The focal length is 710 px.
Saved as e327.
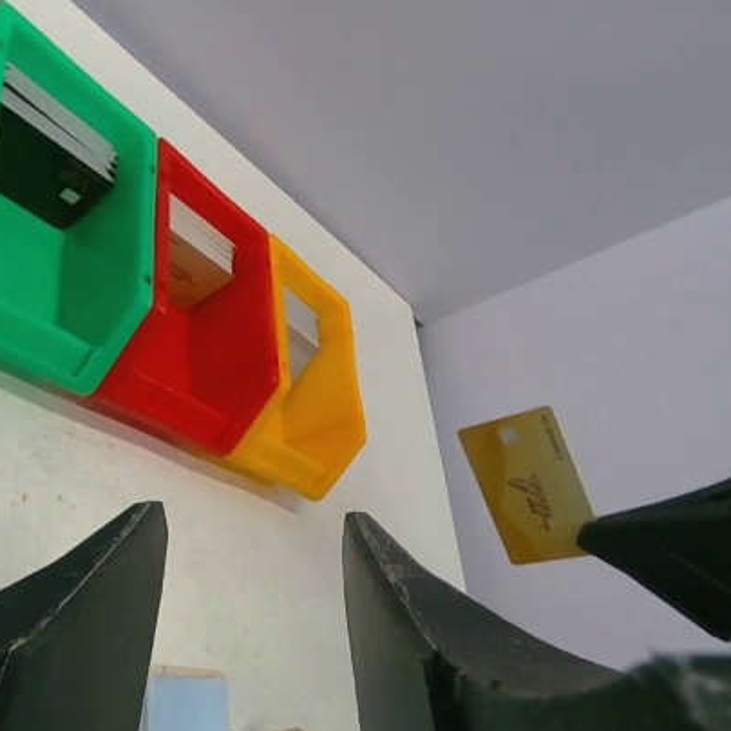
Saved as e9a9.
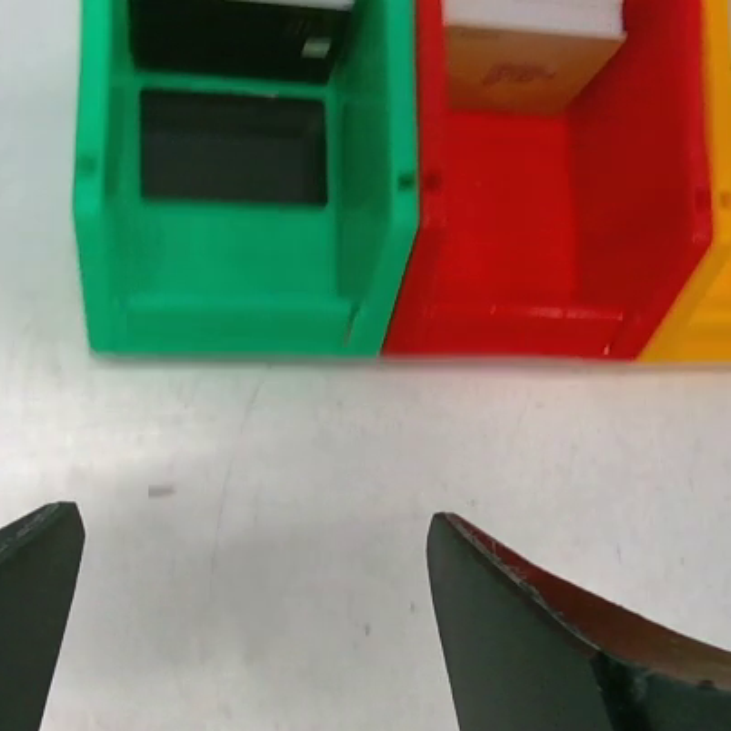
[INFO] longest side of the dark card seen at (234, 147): 84 mm
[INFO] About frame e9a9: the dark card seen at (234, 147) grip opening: 49 mm
